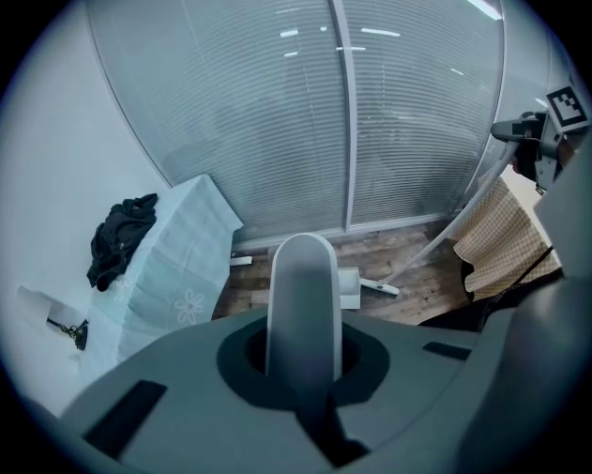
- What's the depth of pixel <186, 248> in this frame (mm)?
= 508
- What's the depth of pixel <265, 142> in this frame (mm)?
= 581
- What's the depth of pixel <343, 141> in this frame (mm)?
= 580
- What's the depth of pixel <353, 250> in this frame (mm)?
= 1039
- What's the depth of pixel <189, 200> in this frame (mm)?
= 548
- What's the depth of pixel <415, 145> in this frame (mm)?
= 540
